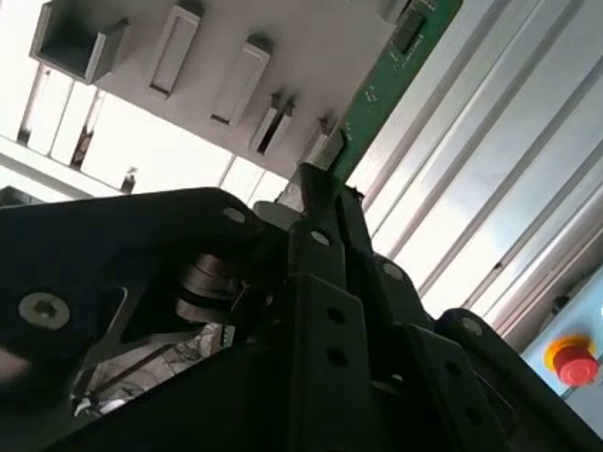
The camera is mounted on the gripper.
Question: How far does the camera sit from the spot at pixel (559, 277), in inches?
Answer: 17.3

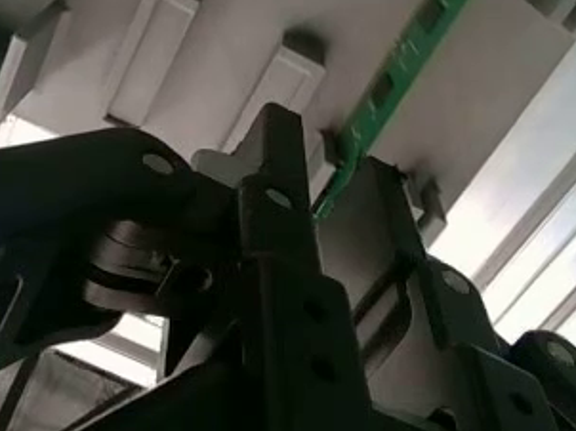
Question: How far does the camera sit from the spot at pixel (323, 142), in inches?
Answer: 10.8

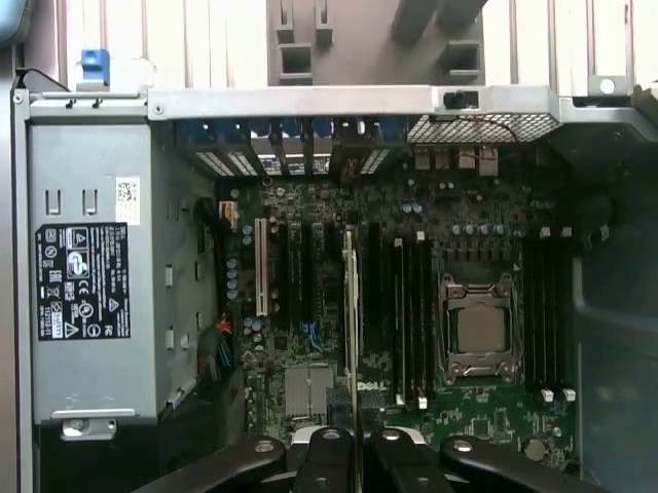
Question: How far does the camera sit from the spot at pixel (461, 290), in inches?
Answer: 14.7

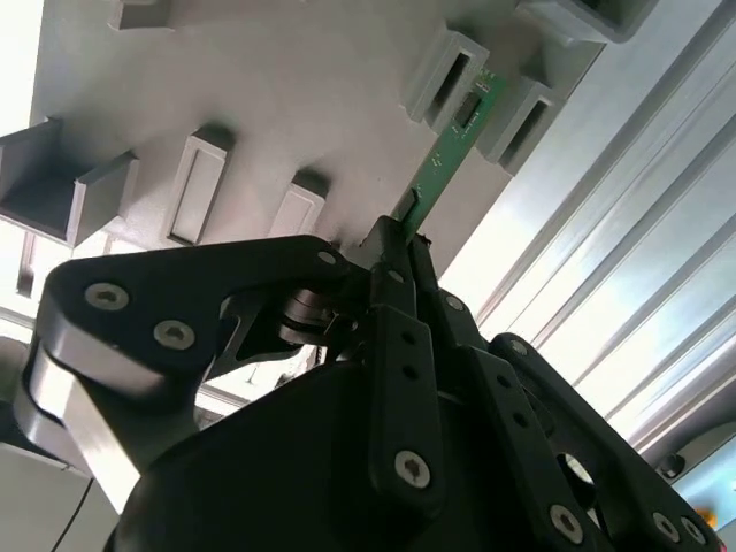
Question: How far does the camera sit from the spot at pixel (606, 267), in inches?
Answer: 9.5

